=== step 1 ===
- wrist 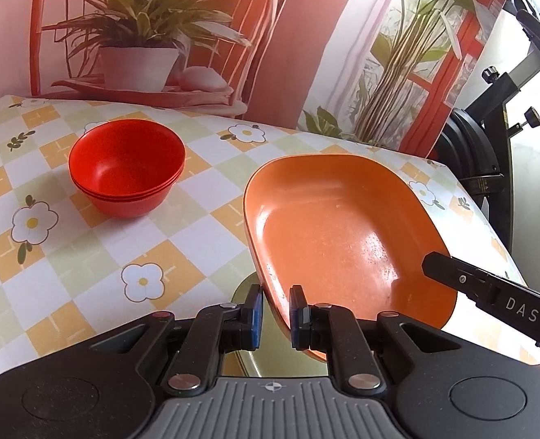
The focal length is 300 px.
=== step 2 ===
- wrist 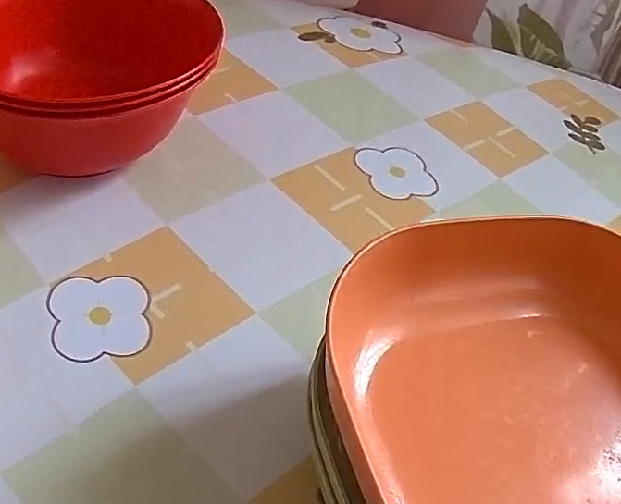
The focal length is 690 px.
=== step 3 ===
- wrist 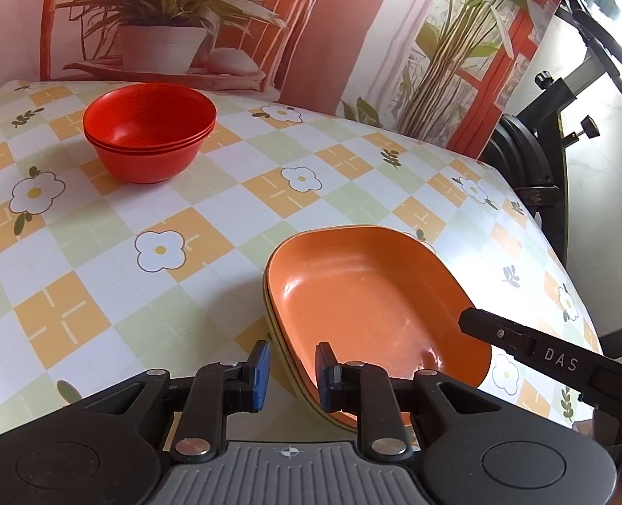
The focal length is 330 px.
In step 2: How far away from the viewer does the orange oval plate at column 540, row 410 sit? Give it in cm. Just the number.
20.3
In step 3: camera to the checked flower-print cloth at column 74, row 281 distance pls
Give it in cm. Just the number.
19.0
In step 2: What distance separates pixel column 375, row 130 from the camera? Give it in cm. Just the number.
36.3
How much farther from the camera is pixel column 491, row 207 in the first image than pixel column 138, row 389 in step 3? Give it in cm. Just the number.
59.2
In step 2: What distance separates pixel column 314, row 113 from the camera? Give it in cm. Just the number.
36.2
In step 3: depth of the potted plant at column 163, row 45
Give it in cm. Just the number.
41.1
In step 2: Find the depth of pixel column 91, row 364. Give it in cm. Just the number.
23.1
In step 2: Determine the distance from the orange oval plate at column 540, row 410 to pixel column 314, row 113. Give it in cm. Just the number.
21.2
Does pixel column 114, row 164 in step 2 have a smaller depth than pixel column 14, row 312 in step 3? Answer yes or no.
no
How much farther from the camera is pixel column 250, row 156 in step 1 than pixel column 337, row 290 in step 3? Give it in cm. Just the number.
17.7
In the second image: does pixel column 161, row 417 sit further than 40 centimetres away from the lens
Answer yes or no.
no
